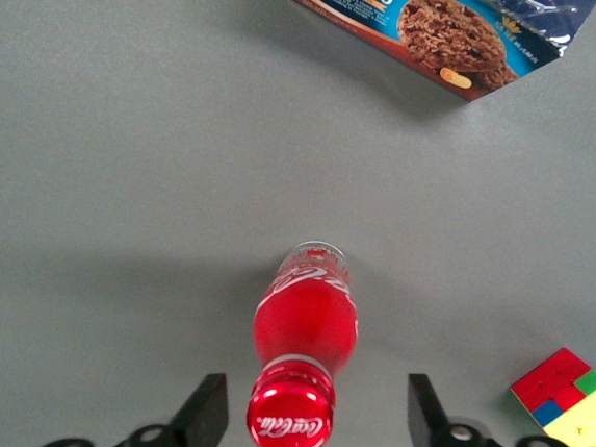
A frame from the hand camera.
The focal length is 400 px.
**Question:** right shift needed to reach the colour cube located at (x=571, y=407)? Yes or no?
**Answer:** yes

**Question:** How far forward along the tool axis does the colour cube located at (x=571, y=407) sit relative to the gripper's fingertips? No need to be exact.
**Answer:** Roughly 0.11 m ahead of the tips.

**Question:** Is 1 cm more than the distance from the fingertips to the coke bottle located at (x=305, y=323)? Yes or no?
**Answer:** no

